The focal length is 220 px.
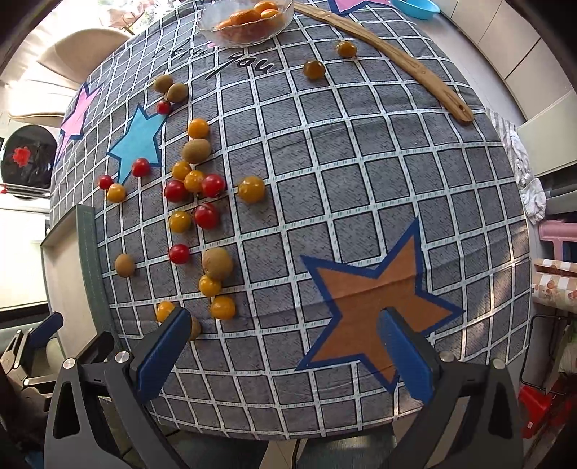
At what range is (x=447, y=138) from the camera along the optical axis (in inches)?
6.10

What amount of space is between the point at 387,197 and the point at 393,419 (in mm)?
226

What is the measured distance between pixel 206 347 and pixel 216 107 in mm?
252

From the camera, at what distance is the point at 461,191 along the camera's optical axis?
15.5cm

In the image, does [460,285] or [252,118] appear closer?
[460,285]

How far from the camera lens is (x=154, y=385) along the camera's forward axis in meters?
0.061

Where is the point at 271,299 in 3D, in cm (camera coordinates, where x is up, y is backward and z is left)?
(-4.6, -18.6, 1.0)

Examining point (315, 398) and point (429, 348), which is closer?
point (429, 348)

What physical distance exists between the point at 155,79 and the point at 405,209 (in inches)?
14.19

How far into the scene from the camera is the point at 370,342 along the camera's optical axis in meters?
0.171

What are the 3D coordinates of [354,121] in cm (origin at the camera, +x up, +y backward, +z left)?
(11.3, -17.2, -6.5)

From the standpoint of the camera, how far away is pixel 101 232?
0.230 m

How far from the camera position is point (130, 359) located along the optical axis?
0.060m

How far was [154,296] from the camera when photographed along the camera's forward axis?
21.1cm

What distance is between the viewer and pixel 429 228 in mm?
163

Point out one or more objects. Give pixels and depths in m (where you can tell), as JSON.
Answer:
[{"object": "yellow tomato", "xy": [165, 311]}, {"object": "orange star", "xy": [375, 307], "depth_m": 0.171}, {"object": "long wooden stick", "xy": [396, 61]}, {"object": "blue bowl", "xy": [414, 7]}]

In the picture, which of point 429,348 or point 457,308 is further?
point 457,308

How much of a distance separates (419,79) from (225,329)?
0.329 meters
